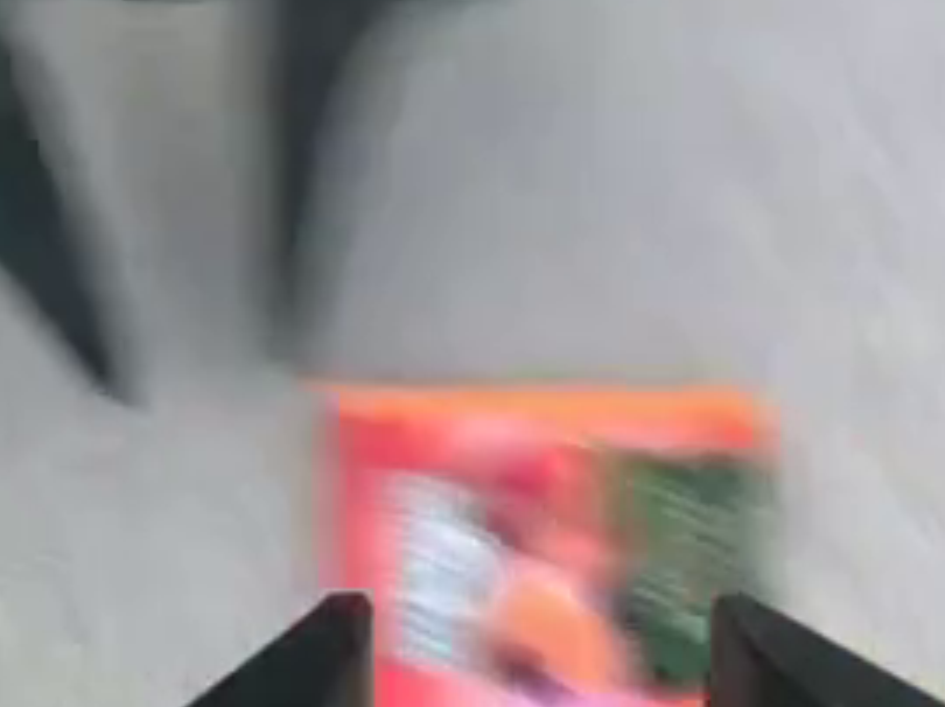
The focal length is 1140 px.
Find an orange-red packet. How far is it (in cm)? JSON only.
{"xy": [551, 575], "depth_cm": 19.8}
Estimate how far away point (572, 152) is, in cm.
21.5
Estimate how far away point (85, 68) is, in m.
0.213
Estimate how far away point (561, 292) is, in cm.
20.9
